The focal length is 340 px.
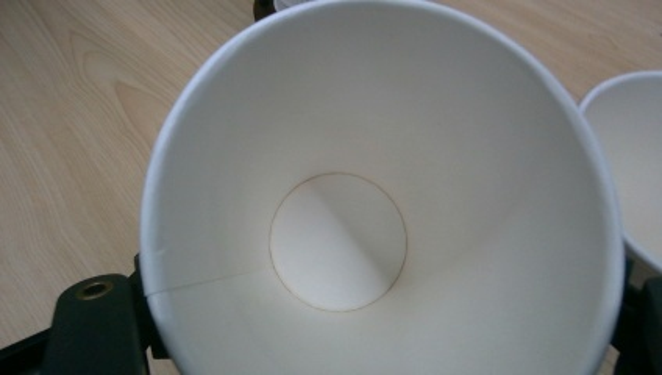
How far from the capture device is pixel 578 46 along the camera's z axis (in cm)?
24.7

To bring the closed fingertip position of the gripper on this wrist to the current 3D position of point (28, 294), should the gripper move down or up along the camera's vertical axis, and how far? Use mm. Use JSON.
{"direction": "down", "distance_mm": 45}

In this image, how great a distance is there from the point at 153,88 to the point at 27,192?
0.097 metres

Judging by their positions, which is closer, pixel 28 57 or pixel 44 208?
pixel 44 208

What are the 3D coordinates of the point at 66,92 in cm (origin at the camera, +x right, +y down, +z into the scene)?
(-17.8, -6.5, 22.7)

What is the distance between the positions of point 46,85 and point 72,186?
0.090m

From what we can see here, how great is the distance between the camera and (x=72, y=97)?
226 millimetres

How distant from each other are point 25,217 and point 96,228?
0.133ft

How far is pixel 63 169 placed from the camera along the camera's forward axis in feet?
0.658

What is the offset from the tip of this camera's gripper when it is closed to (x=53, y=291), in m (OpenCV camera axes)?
(-0.146, 0.043, 0.055)

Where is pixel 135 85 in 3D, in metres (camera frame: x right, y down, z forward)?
(-0.134, -0.071, 0.232)

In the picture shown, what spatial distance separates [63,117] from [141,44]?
0.253 ft

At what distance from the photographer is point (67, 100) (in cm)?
22.5

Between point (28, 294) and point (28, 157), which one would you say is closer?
point (28, 294)

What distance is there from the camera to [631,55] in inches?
9.53

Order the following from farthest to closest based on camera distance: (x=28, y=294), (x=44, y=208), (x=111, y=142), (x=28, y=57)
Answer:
(x=28, y=57) → (x=111, y=142) → (x=44, y=208) → (x=28, y=294)

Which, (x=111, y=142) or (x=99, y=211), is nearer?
(x=99, y=211)

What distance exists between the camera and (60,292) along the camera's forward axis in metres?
0.167

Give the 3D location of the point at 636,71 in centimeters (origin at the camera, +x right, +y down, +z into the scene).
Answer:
(21.4, -8.2, 23.5)

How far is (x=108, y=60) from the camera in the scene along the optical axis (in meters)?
0.243

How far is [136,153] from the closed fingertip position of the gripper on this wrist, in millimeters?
161

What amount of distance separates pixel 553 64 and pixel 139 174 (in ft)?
0.936

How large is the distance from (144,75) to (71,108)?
0.051m

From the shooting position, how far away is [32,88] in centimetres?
22.9

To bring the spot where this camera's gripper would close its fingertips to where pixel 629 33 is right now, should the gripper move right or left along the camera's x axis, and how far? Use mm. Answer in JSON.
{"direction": "right", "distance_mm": 216}

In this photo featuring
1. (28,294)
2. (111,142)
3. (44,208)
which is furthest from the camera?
(111,142)

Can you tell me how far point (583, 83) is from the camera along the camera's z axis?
23.0 centimetres
